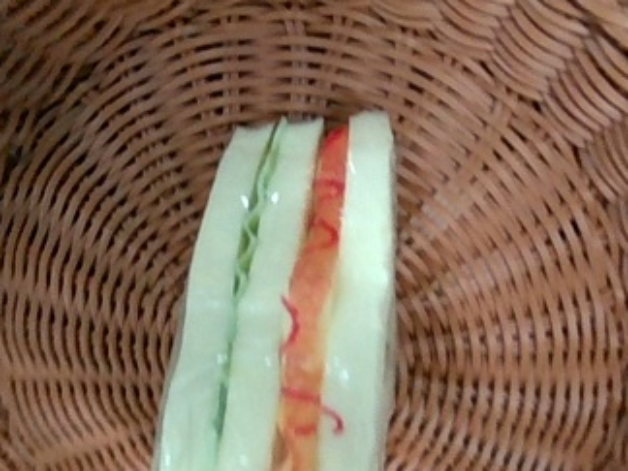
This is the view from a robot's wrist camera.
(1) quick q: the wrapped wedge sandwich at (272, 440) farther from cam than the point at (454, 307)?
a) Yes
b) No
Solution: b)
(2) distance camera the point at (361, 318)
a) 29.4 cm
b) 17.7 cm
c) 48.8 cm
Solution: b)
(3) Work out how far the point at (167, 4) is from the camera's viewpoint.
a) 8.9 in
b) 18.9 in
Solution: a)
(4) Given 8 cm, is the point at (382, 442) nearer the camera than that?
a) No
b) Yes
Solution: a)
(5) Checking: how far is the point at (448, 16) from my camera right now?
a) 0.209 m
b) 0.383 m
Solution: a)
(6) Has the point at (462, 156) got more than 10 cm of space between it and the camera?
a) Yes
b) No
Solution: a)
